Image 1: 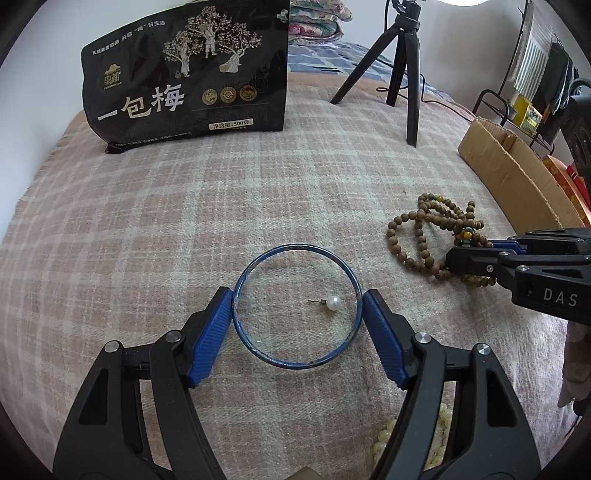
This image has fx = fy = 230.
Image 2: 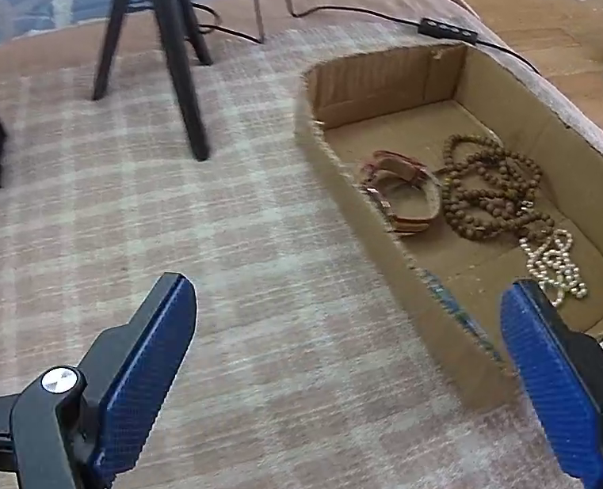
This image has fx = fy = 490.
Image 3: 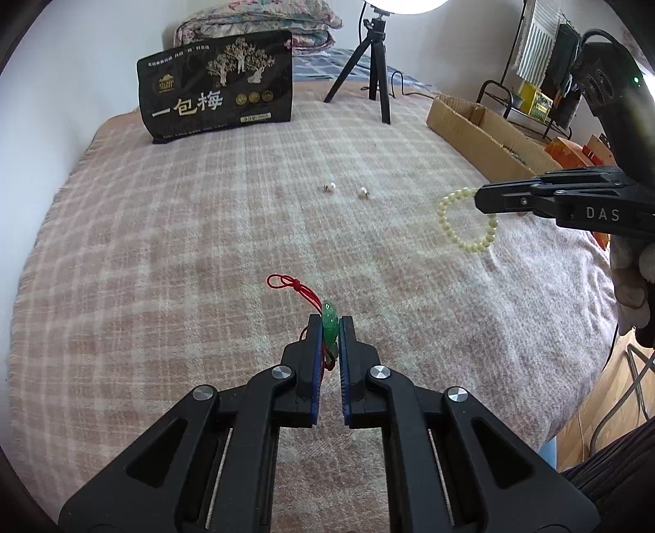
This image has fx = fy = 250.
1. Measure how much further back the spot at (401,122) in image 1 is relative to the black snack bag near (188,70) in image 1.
12.0 centimeters
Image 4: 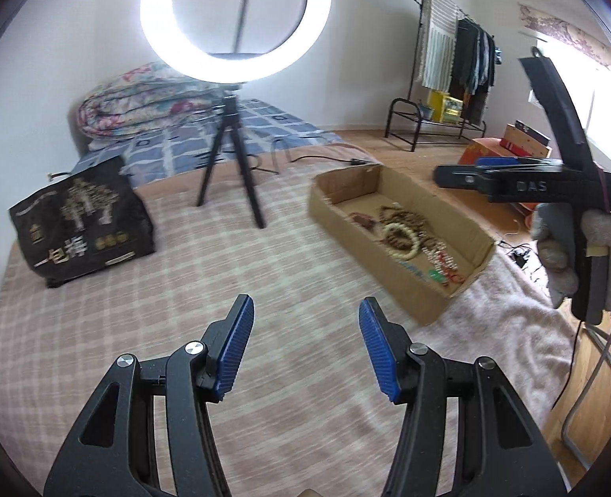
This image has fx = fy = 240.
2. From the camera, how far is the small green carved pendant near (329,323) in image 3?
11.6 centimeters
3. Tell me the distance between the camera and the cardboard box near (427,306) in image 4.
23.4 centimeters
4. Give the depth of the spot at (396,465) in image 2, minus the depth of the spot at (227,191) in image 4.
-20.1 centimeters
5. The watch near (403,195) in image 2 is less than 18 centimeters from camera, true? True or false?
false
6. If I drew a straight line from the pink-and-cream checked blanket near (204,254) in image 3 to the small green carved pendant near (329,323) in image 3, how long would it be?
13.4 centimeters
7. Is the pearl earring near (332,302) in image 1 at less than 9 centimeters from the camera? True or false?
false
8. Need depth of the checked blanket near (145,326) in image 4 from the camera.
22.7 centimeters
